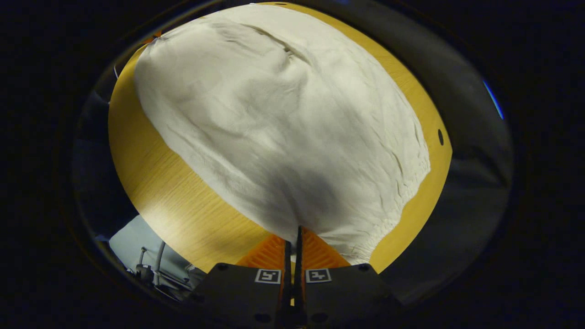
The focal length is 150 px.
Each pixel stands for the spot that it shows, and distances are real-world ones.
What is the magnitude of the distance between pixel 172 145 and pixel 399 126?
28.6cm

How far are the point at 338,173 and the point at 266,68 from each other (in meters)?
0.15

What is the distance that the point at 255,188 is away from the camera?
0.399 ft

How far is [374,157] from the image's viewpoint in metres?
0.16

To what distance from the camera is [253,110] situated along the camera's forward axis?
4.70 inches

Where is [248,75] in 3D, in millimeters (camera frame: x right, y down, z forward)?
(-44, -105, 113)

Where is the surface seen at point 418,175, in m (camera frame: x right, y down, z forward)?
(0.220, 0.015, 0.187)

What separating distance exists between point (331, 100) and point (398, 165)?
13.7cm

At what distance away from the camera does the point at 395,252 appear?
0.19 m

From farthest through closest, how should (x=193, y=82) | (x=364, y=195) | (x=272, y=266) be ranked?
1. (x=364, y=195)
2. (x=193, y=82)
3. (x=272, y=266)

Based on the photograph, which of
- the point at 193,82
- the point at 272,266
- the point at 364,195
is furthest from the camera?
the point at 364,195

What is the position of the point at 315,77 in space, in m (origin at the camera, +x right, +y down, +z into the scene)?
(0.025, -0.116, 0.134)

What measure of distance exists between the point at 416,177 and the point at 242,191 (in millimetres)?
265

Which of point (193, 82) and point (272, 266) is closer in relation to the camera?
point (272, 266)

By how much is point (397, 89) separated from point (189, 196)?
1.142 feet

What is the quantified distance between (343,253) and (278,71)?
10.02 inches

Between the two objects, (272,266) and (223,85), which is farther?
(223,85)

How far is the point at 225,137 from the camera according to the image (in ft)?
0.38

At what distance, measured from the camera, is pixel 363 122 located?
5.94 inches

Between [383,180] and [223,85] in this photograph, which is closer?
[223,85]

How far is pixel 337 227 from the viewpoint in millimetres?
145

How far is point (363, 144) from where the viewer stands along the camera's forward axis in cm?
15.2

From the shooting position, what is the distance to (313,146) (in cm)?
13.6
